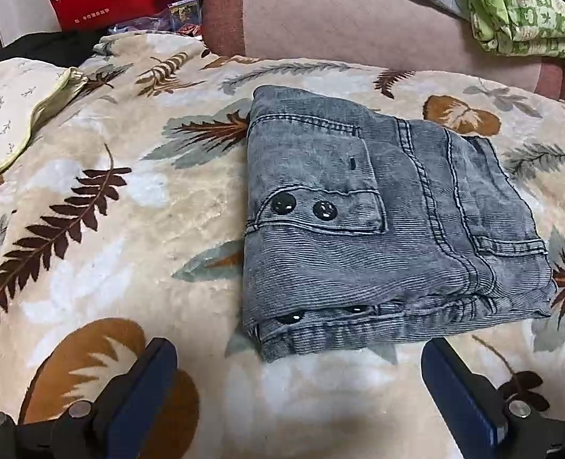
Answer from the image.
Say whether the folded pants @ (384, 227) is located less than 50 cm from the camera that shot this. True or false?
True

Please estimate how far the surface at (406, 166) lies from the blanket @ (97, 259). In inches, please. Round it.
10 in

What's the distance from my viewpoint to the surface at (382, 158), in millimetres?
226 mm

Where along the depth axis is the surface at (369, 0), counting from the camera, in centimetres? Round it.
48 cm

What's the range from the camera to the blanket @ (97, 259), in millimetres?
224 mm

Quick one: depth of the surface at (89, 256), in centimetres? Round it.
23 cm

